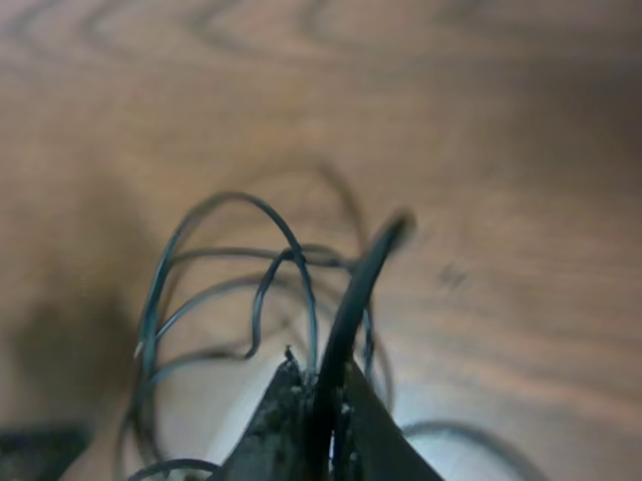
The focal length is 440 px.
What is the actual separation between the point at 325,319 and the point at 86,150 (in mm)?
250

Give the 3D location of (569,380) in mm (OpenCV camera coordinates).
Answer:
(140, 79, 249)

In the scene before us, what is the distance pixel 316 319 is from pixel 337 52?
0.187 meters

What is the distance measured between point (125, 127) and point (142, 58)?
60 millimetres

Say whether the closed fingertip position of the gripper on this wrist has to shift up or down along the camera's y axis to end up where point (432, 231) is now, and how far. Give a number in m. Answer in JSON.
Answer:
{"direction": "up", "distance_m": 0.040}

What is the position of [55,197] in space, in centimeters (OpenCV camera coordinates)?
(-22.9, -3.7, 36.3)

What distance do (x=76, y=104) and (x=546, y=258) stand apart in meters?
0.383

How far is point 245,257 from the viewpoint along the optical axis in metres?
0.310

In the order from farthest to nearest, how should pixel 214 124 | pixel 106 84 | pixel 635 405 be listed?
1. pixel 106 84
2. pixel 214 124
3. pixel 635 405

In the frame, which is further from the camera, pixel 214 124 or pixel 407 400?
pixel 214 124

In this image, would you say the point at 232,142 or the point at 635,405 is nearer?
the point at 635,405

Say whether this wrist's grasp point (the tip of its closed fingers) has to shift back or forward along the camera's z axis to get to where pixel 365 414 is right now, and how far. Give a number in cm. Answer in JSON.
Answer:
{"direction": "back", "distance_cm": 2.6}

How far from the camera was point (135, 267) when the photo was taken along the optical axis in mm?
335

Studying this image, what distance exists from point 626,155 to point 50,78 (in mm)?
448

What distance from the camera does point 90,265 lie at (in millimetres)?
346

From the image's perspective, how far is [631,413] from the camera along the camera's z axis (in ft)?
0.787

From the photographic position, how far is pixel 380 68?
11.67 inches

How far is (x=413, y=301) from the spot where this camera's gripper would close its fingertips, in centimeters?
19.1

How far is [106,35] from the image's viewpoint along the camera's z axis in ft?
1.198

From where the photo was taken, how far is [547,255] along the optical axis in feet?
0.846

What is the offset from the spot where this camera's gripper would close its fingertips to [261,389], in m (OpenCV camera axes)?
(-0.037, 0.068, 0.203)

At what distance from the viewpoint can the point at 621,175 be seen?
0.252 m

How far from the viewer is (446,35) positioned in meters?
0.286

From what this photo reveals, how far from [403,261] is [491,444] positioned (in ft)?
0.389

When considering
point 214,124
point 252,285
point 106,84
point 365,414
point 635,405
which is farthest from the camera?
point 106,84

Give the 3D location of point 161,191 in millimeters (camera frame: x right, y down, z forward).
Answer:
(-125, -38, 335)

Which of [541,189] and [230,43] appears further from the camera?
[230,43]
